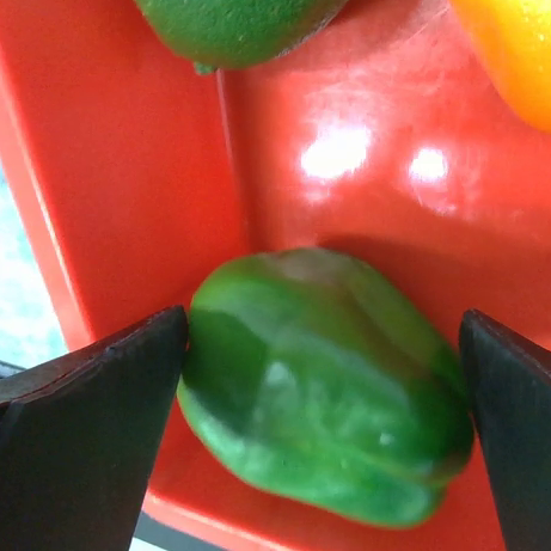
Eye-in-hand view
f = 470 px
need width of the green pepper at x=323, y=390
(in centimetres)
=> About 8.2 cm.
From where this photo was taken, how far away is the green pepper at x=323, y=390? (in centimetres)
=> About 11.6 cm.
